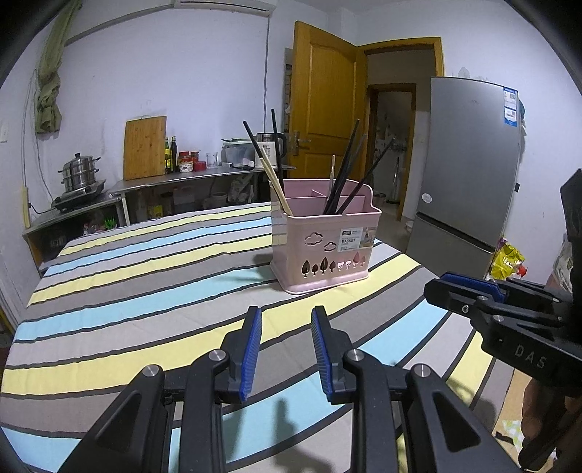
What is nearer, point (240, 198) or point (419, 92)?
point (240, 198)

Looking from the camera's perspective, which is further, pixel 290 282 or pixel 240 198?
pixel 240 198

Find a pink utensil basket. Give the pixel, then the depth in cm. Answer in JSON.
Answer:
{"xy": [324, 243], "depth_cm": 29.0}

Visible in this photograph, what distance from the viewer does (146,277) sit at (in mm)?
314

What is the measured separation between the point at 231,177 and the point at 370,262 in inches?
58.55

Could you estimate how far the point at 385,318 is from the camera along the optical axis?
10.31 inches

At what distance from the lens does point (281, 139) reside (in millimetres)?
1337

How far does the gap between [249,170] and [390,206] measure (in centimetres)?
300.7

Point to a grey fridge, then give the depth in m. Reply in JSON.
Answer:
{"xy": [469, 163], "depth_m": 0.709}

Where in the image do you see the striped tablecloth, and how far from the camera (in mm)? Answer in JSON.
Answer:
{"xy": [146, 277], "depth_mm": 316}

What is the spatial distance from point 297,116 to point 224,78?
2.218 feet

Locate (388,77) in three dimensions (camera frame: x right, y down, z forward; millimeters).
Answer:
(1435, -2530, 2205)

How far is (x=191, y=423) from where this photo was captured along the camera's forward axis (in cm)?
4.4

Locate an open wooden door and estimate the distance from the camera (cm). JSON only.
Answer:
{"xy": [323, 116], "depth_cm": 149.6}

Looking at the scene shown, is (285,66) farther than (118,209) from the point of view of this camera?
Yes

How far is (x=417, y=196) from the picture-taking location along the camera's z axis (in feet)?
8.425

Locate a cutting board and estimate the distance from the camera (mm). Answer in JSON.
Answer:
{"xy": [144, 148], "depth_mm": 1180}

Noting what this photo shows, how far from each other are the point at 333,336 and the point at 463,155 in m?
1.127

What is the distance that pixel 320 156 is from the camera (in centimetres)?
165.2

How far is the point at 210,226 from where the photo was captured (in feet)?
1.672

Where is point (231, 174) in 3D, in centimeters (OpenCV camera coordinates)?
(-33.0, -47.1, 122.5)

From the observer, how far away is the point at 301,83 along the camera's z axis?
1.274 m

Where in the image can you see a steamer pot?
(78, 174)
